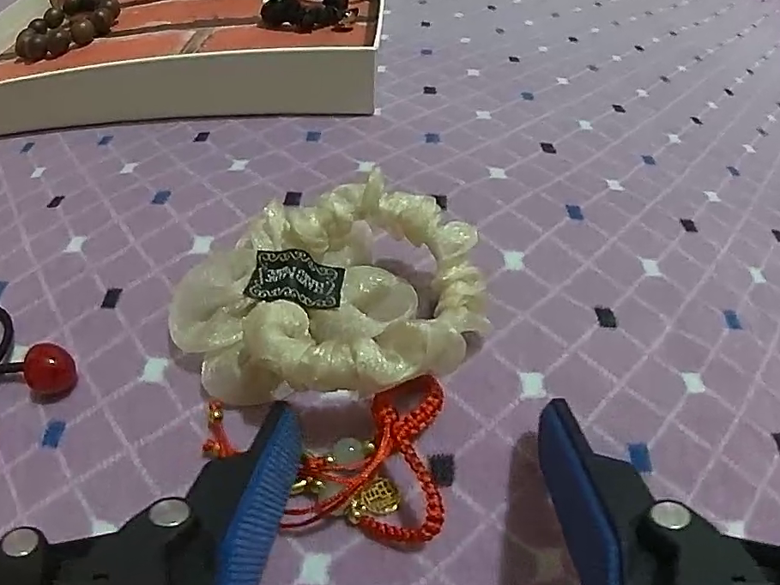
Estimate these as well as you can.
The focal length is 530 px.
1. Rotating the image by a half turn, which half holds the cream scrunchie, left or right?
right
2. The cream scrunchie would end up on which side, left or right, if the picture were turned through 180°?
right
